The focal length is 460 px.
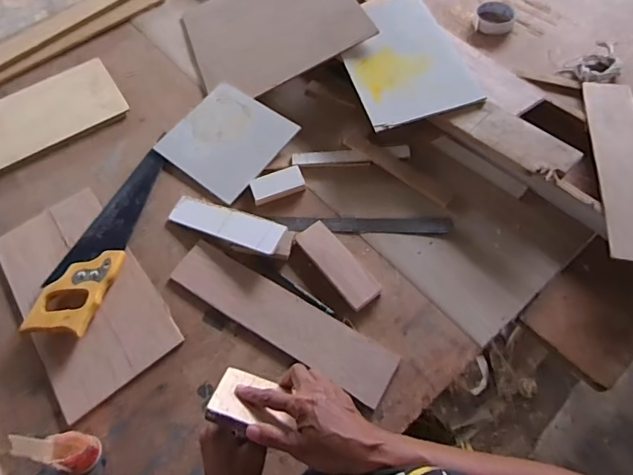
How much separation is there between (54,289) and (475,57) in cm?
85.0

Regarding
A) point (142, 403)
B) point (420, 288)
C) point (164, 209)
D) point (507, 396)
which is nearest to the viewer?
point (142, 403)

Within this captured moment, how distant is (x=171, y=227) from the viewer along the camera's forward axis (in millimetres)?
752

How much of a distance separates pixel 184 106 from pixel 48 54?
0.399 m

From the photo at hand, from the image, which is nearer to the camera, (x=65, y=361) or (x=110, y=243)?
(x=65, y=361)

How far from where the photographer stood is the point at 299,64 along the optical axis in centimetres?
88.2

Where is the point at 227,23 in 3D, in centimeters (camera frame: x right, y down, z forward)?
(-20.5, -48.8, 98.4)

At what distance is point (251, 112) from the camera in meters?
0.833

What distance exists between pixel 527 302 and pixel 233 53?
723 millimetres

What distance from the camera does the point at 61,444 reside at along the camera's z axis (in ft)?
1.790

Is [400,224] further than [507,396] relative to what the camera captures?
No

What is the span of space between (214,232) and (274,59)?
39.9 centimetres

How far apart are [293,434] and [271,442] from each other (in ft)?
0.073

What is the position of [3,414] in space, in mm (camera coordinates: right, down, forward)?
(-421, 235, 615)

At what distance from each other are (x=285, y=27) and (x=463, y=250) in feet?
1.899

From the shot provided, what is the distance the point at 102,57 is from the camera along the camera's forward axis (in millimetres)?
970

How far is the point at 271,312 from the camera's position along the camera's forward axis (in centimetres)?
67.6

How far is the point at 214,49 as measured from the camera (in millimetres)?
953

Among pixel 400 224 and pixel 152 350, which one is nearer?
pixel 152 350

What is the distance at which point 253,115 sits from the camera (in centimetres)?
82.9

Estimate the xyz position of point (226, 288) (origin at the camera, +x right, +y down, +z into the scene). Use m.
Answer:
(-0.139, 0.075, 0.695)

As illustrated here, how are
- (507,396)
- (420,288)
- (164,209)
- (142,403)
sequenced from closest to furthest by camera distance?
(142,403) < (420,288) < (164,209) < (507,396)

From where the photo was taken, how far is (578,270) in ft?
2.334
